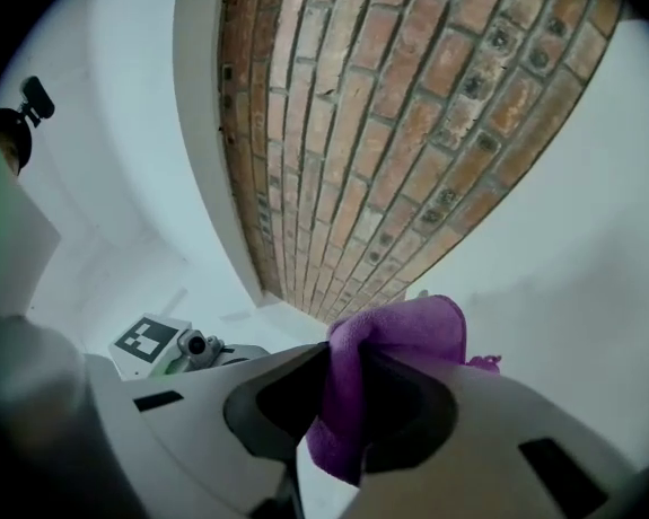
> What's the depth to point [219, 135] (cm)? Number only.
41.0
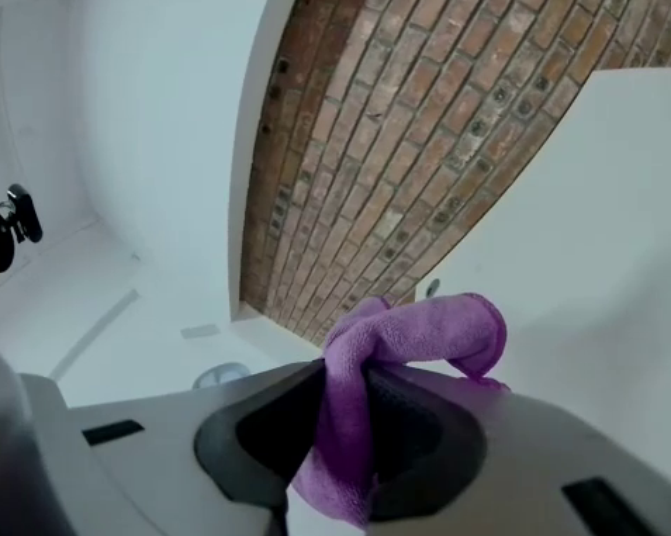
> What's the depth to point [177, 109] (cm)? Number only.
45.3
